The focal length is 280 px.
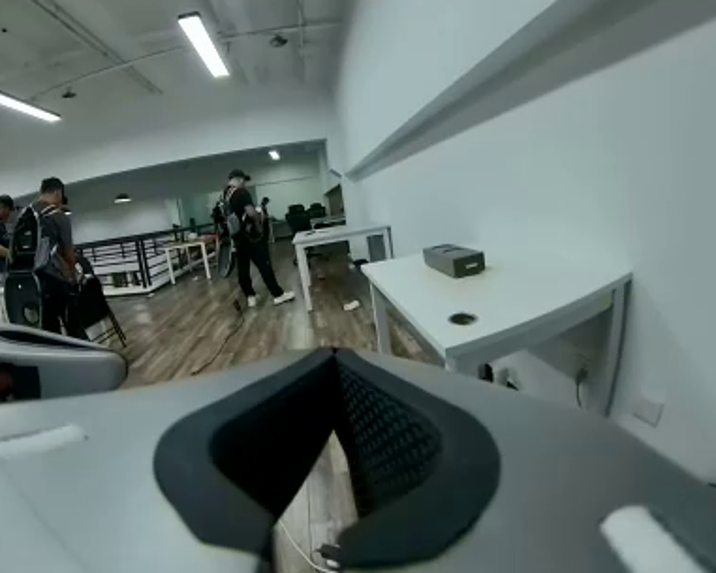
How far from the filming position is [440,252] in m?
1.040

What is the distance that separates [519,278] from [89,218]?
7156 millimetres

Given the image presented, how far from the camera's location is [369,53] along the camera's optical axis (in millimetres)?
1856

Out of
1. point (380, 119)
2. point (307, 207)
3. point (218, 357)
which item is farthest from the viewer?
point (307, 207)

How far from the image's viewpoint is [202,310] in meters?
3.478

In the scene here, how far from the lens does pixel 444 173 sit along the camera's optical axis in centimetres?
159.3

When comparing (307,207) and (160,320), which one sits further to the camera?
(307,207)

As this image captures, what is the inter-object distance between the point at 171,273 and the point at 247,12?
4738 mm

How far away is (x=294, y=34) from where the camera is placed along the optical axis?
8.446 feet

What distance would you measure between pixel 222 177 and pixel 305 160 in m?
1.711

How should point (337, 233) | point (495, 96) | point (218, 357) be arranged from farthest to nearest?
point (337, 233), point (218, 357), point (495, 96)

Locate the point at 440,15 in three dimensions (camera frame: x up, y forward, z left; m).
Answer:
(1.161, 0.869, -0.401)

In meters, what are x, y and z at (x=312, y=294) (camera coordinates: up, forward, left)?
(-0.106, 3.687, 0.577)

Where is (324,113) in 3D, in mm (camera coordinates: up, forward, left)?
(2894, 4164, 561)

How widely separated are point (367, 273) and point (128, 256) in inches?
219.57

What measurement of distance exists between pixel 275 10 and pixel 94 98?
3.950m

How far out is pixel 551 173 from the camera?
837 millimetres

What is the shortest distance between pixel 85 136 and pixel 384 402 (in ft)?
21.261

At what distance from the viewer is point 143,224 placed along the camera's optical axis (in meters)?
4.779

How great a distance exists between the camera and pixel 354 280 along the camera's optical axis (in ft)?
13.150

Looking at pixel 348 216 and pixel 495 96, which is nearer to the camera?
pixel 495 96

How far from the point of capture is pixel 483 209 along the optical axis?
1.305m
